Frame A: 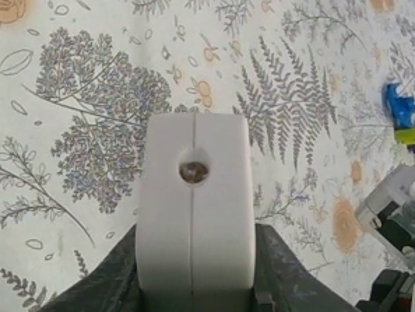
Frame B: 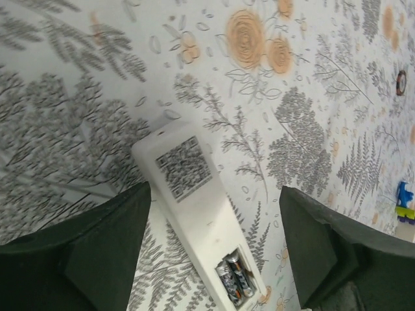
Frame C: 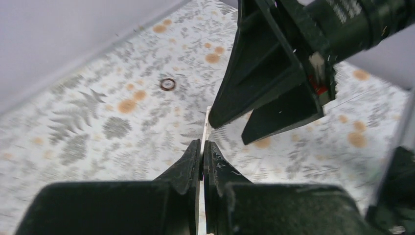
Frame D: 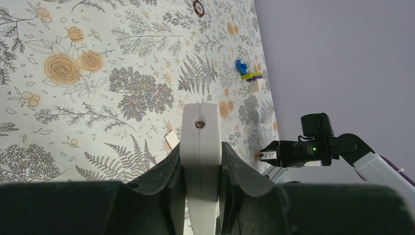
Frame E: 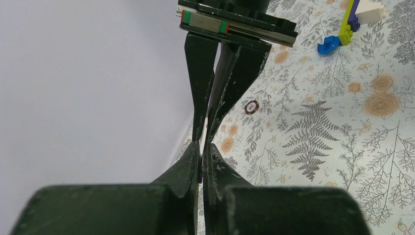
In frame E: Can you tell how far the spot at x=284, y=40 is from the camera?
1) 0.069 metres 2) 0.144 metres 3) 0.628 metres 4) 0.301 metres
2
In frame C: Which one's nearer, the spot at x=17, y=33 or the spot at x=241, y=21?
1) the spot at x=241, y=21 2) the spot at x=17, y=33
1
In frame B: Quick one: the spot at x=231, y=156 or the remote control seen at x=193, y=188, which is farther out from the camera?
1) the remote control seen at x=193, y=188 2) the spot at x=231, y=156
2
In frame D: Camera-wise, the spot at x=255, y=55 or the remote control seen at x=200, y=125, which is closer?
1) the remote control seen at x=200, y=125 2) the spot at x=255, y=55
1
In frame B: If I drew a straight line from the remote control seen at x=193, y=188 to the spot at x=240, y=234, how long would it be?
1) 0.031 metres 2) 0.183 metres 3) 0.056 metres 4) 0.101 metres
3
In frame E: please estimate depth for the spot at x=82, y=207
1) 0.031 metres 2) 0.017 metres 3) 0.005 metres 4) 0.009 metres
1
